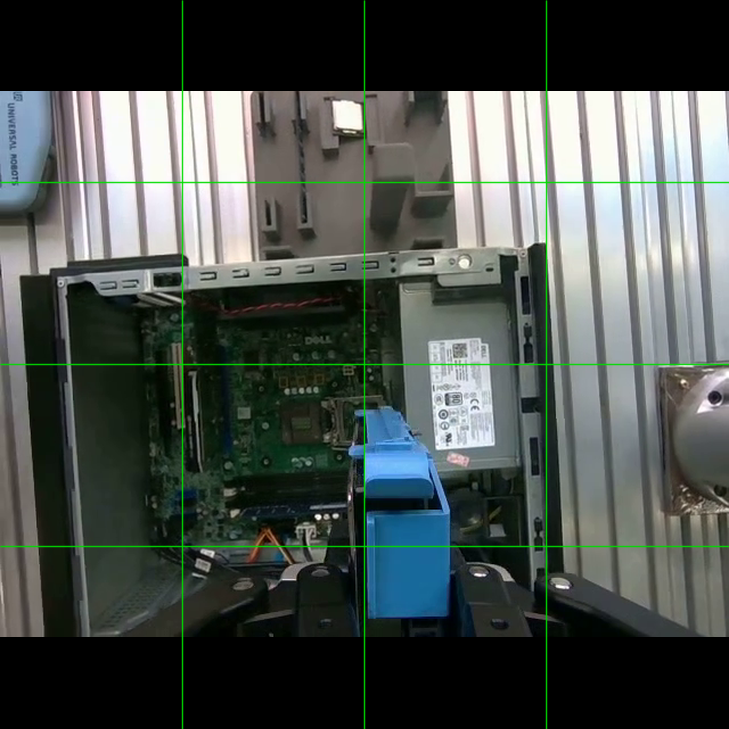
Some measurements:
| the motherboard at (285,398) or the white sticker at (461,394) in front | the white sticker |
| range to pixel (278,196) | 47.2 centimetres |
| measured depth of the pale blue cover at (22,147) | 44.3 centimetres |
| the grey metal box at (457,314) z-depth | 32.1 centimetres |
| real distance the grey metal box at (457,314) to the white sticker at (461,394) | 5.7 centimetres |
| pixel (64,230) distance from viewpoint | 48.1 centimetres |
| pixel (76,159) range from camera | 48.2 centimetres |
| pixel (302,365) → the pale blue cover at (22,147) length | 35.1 centimetres |
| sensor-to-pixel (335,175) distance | 47.2 centimetres |
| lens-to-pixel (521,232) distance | 48.1 centimetres |
